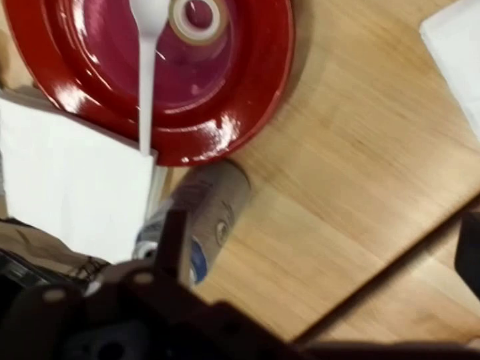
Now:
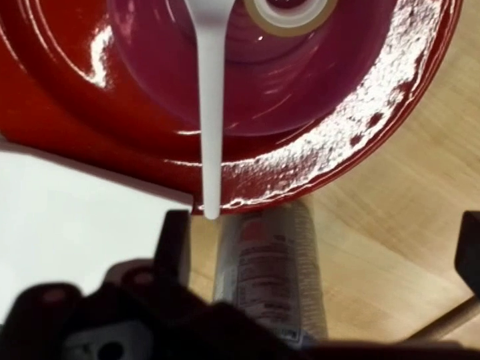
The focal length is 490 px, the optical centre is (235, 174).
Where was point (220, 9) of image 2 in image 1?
[154, 27]
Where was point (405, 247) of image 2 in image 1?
[323, 211]
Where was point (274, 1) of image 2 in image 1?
[190, 22]
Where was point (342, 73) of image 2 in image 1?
[240, 70]
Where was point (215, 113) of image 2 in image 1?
[149, 89]
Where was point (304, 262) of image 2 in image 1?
[215, 198]
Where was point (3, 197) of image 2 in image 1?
[50, 142]
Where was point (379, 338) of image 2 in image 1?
[322, 295]
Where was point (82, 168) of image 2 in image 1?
[92, 127]
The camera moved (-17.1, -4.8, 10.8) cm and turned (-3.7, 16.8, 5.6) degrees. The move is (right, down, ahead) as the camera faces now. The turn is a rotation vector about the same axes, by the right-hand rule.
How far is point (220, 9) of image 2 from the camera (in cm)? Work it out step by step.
Same point in image 1: (154, 27)
Lens distortion: small
With the camera's turn undone = (154, 27) rotated by (3.7, -16.8, -5.6) degrees = (-28, -9)
Parallax in x = -28 - 220 = -248 px
Pixels from centre = -28 - 235 = -263 px
Depth = (focal length * move right - pixels from centre * move ahead) / parallax = (490 * (-17.1) - (-263) * 10.8) / (-248) = (-8379 - (-2840.4)) / (-248) = -5538.6 / (-248) = 22.3 cm
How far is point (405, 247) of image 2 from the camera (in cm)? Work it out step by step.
Same point in image 1: (323, 211)
Lens distortion: small
With the camera's turn undone = (323, 211) rotated by (3.7, -16.8, -5.6) degrees = (180, 177)
Parallax in x = 180 - 405 = -225 px
Pixels from centre = 180 - 235 = -55 px
Depth = (focal length * move right - pixels from centre * move ahead) / parallax = (490 * (-17.1) - (-55) * 10.8) / (-225) = (-8379 - (-594)) / (-225) = -7785 / (-225) = 34.6 cm
